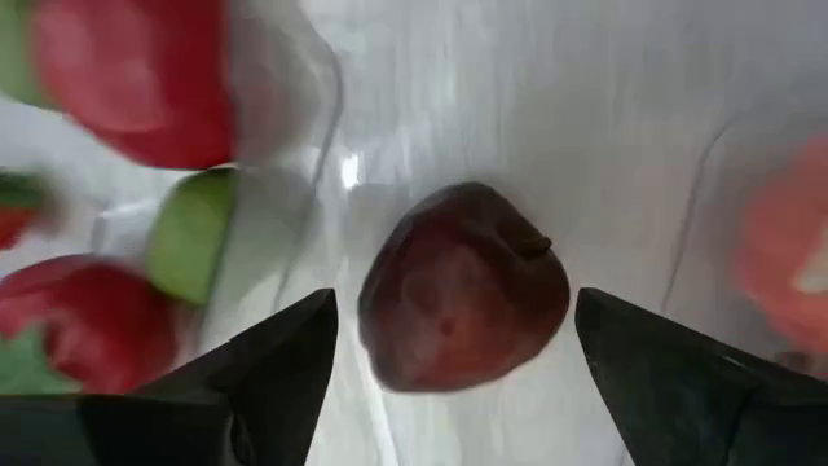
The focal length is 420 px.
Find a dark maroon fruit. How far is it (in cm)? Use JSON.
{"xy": [462, 304], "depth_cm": 12.8}
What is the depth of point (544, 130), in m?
0.180
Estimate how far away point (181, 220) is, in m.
0.149
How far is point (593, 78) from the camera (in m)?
0.175
